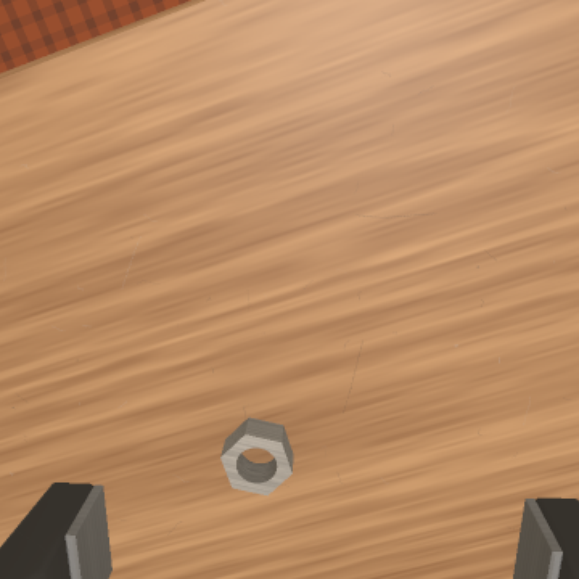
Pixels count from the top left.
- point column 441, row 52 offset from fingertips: Right 4.2 cm; up 9.9 cm; forward 11.9 cm
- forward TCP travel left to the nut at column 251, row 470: 11.2 cm
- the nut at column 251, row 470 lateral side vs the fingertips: Left
